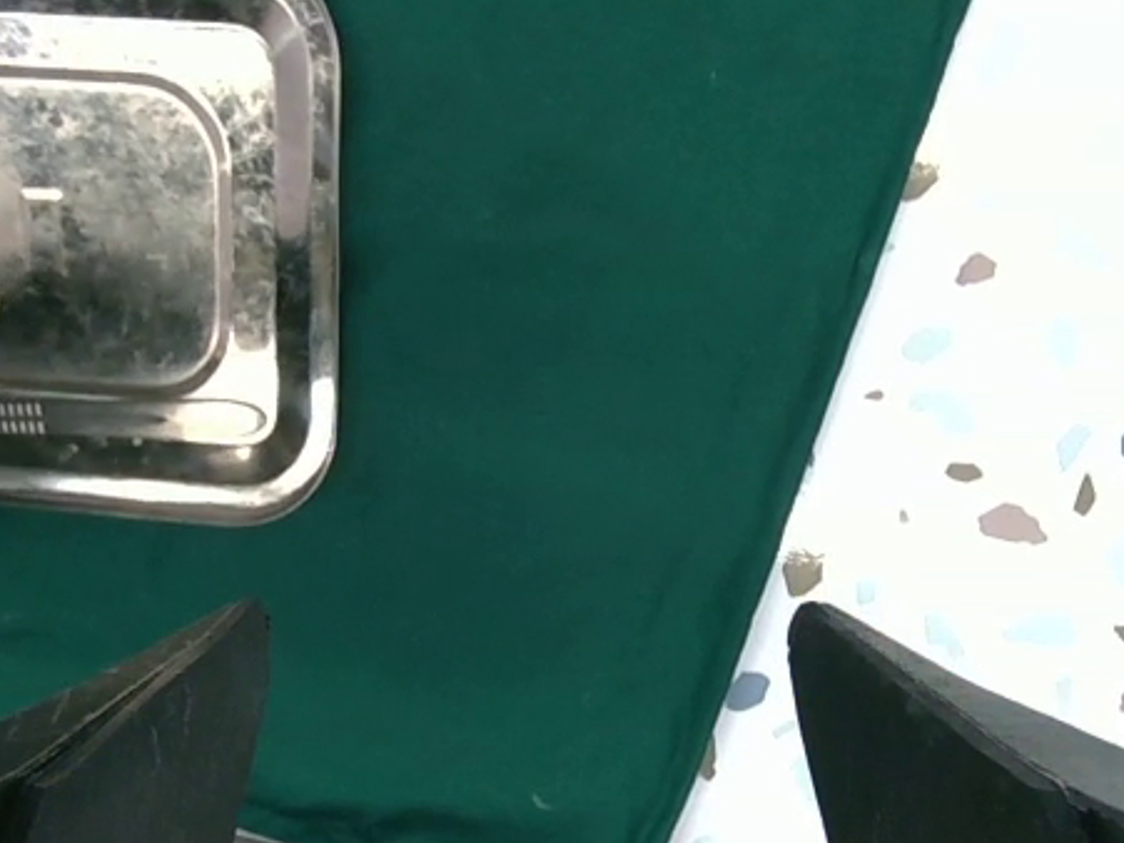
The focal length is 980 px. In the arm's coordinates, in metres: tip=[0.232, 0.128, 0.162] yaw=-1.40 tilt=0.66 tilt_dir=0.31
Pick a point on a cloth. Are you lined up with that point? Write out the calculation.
Cloth: at (634, 115)
Going straight down, the gripper lands at: (585, 455)
Error right in the image ≈ 0.013 m
Error up in the image ≈ 0.096 m
Image right, in the arm's axes = (cos(yaw), sin(yaw)) = (cos(-1.40), sin(-1.40)) = (0.170, -0.985)
Image up, in the arm's axes = (-sin(yaw), cos(yaw)) = (0.985, 0.170)
Move = error right × image right + error up × image up = 0.013 × (0.170, -0.985) + 0.096 × (0.985, 0.170) = (0.097, 0.004) m
Goal = tip + move = (0.232, 0.128) + (0.097, 0.004) = (0.329, 0.132) m
Length of the move = √(0.097² + 0.004²) = 0.097 m
Lined up (within 0.02 m)? 0.097 ≥ 0.02, so no
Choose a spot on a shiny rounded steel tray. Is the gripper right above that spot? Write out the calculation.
Shiny rounded steel tray: at (103, 98)
Going straight down, the gripper lands at: (585, 455)
Error right in the image ≈ -0.139 m
Error up in the image ≈ 0.103 m
Image right, in the arm's axes = (cos(yaw), sin(yaw)) = (cos(-1.40), sin(-1.40)) = (0.170, -0.985)
Image up, in the arm's axes = (-sin(yaw), cos(yaw)) = (0.985, 0.170)
Move = error right × image right + error up × image up = -0.139 × (0.170, -0.985) + 0.103 × (0.985, 0.170) = (0.078, 0.154) m
Goal = tip + move = (0.232, 0.128) + (0.078, 0.154) = (0.310, 0.282) m
Length of the move = √(0.078² + 0.154²) = 0.173 m
Lined up (within 0.02 m)? 0.173 ≥ 0.02, so no
